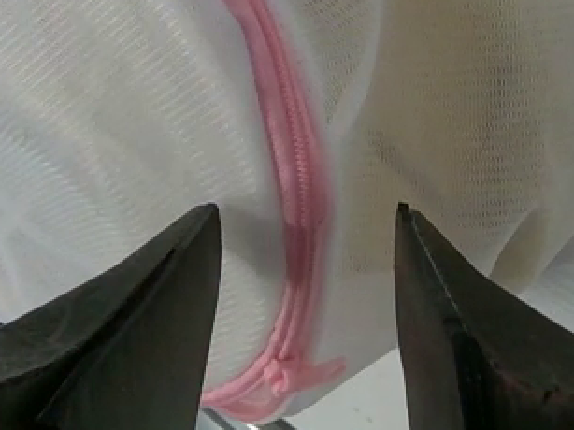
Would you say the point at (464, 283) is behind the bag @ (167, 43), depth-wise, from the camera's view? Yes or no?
no
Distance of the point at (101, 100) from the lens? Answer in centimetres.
Depth: 15.2 cm.
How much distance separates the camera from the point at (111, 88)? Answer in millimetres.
Approximately 149 mm.
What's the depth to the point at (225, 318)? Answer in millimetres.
It's roughly 161 mm from the lens.
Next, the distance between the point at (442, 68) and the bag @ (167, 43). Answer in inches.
About 2.6 in apart.
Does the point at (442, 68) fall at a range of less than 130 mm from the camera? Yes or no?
no
